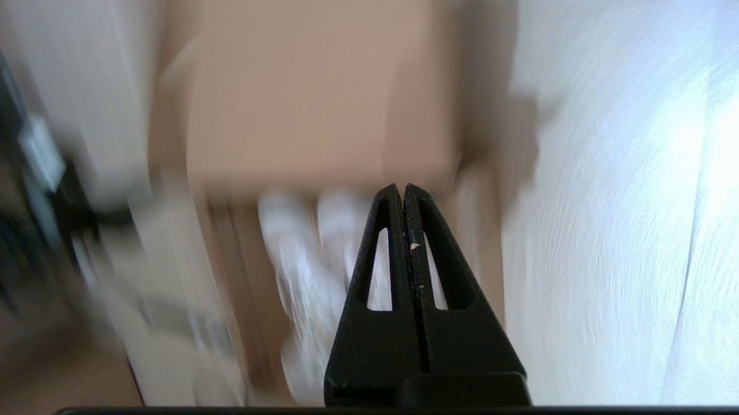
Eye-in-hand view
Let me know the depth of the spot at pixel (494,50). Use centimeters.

It's 31.8 centimeters away.

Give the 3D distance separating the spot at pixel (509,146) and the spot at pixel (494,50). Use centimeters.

roughly 8.6 centimeters

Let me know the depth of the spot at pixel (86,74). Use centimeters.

It's roughly 72.5 centimeters from the lens.

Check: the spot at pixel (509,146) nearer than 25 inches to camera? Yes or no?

Yes.

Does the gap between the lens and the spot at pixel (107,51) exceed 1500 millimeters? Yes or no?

No.

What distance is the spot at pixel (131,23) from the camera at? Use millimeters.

The camera is 597 millimeters from the spot at pixel (131,23).

